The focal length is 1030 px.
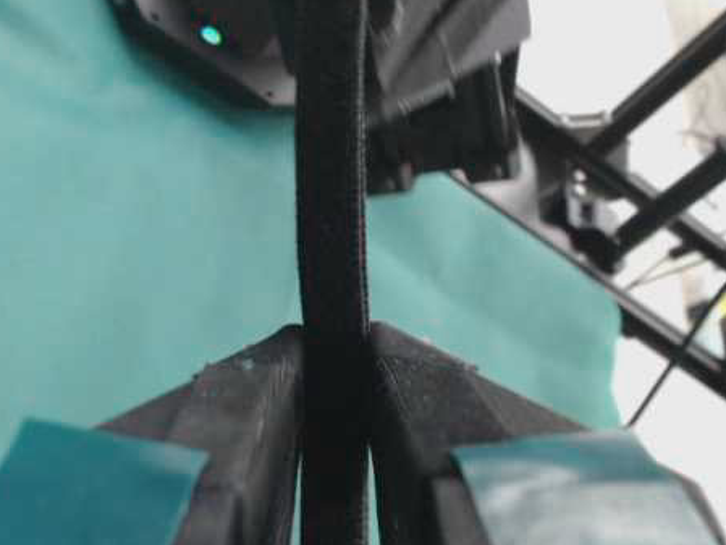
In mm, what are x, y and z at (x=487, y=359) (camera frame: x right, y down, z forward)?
(72, 51, 601)

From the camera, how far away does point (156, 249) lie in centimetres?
49.2

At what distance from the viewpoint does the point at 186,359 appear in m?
0.462

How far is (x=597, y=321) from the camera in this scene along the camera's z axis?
68.5 cm

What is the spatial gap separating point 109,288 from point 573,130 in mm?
492

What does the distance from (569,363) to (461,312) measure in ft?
0.280

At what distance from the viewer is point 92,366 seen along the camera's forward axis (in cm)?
42.9

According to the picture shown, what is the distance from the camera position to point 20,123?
0.485 m

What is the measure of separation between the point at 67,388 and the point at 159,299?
7.4 centimetres

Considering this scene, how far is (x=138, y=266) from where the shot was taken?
478mm

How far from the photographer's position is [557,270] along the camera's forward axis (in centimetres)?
69.0

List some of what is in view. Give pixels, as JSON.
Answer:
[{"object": "Velcro", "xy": [333, 172]}]

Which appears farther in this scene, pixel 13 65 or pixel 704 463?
pixel 704 463

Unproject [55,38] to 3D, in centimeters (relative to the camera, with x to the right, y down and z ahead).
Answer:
(-16.1, -12.3, 53.6)

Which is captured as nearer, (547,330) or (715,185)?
(547,330)

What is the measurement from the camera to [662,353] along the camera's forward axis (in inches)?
28.86

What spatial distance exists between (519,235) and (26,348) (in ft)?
1.211

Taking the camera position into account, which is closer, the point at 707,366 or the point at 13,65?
the point at 13,65
